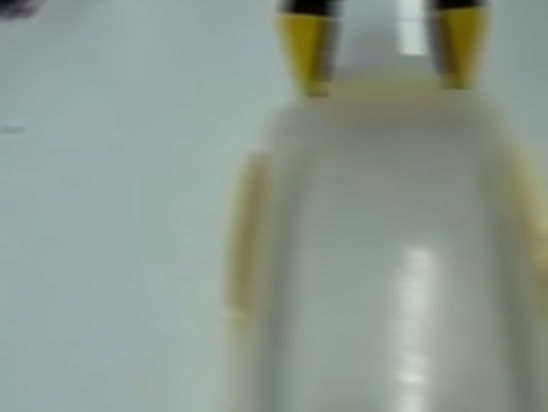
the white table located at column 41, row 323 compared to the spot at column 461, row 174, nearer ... the spot at column 461, row 174
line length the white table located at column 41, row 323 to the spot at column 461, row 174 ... 24.1 centimetres
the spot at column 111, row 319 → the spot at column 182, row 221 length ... 6.4 centimetres
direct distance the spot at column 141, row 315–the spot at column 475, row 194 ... 16.8 centimetres
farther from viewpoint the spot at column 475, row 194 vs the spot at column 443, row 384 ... the spot at column 475, row 194
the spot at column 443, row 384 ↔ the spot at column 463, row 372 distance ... 0.9 centimetres
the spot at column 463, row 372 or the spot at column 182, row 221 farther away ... the spot at column 182, row 221
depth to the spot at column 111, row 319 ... 20.9 centimetres
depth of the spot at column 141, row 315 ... 20.5 centimetres
